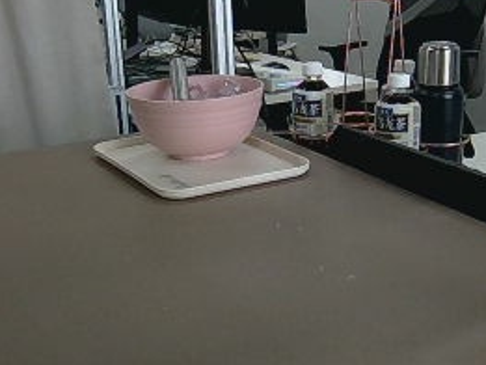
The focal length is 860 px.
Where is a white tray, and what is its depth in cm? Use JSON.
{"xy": [256, 161], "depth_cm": 119.7}
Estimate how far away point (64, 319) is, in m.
0.751
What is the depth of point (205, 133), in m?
1.178
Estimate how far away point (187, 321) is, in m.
0.737
